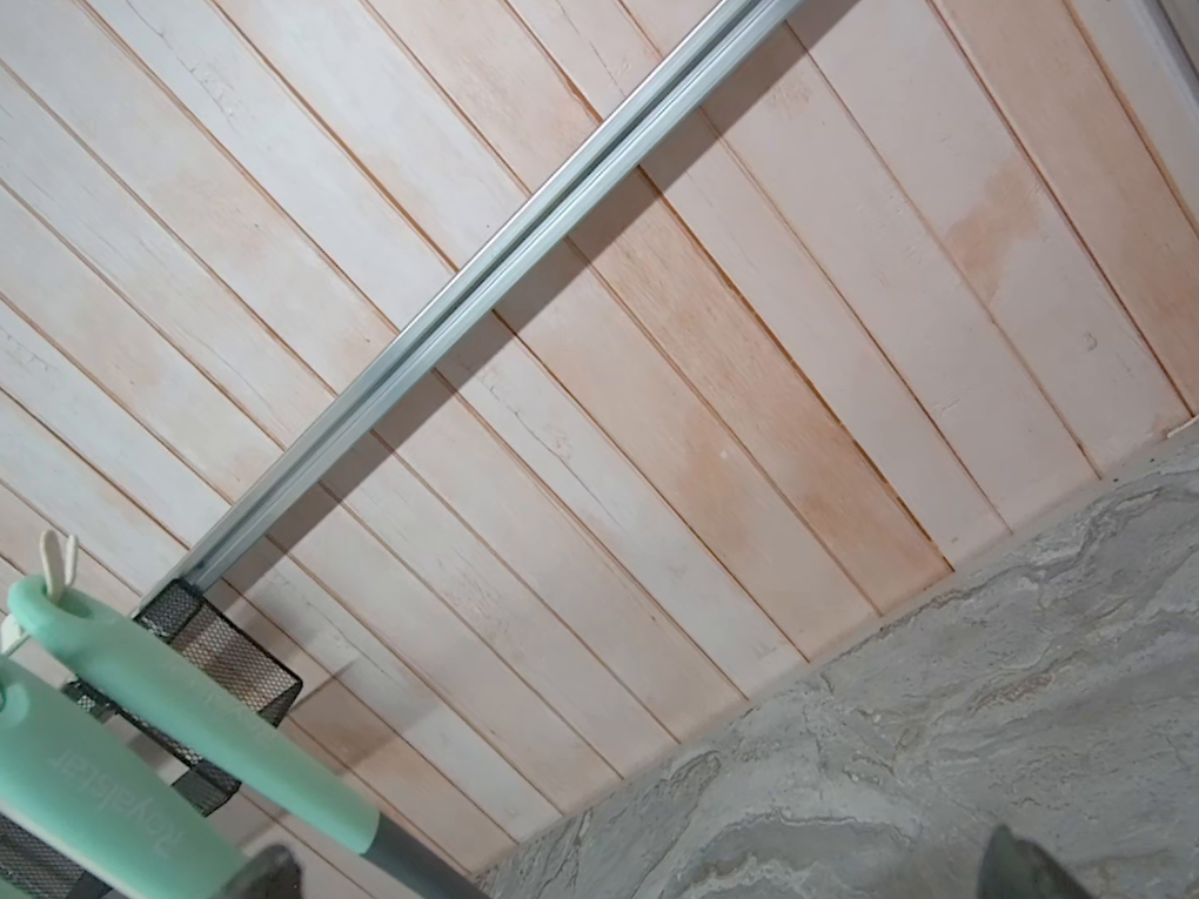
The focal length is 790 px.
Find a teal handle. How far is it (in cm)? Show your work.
Location: (91, 638)
Opposite edges: (14, 584), (374, 836)
Size in pixels = √((374 − 14)² + (836 − 584)²) = 439 px
True size ≈ 10.9 cm
Distance = focal length × true size / size in pixels = 790 × 10.9 / 439 = 19.6 cm
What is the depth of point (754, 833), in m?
0.562
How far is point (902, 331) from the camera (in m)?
0.539
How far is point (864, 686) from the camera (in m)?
0.581
